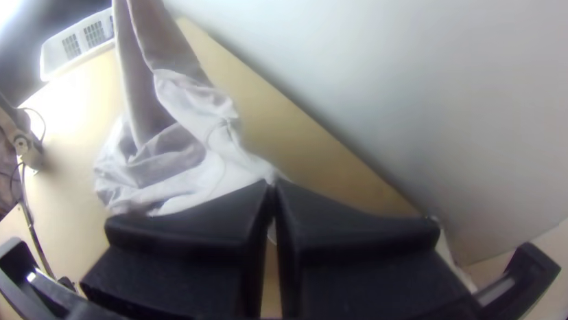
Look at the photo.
The spot at pixel (83, 69) is at a depth of 0.507 meters.
Compared with the spot at pixel (417, 88), the spot at pixel (392, 170) is farther from the lens by 0.196 meters.
From where the picture was taken, the spot at pixel (431, 11) is about 0.328 meters away.
The distance between the lens and the spot at pixel (389, 77) is 0.503 meters.
